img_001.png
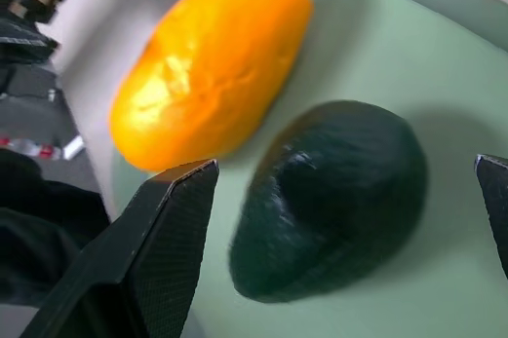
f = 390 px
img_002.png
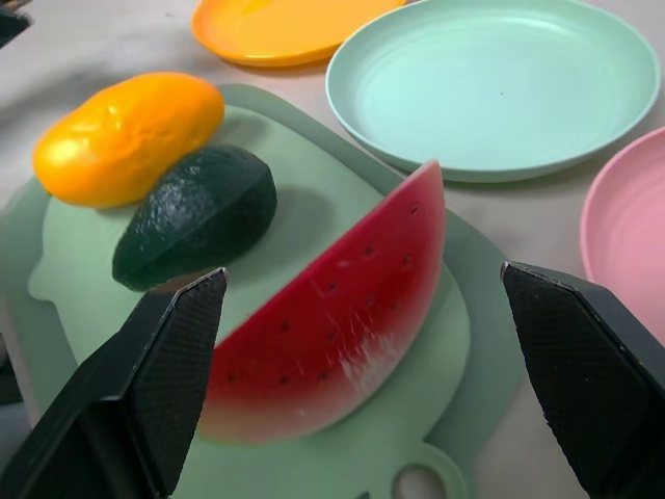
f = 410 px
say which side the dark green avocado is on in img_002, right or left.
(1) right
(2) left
2
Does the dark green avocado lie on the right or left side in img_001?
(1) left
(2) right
2
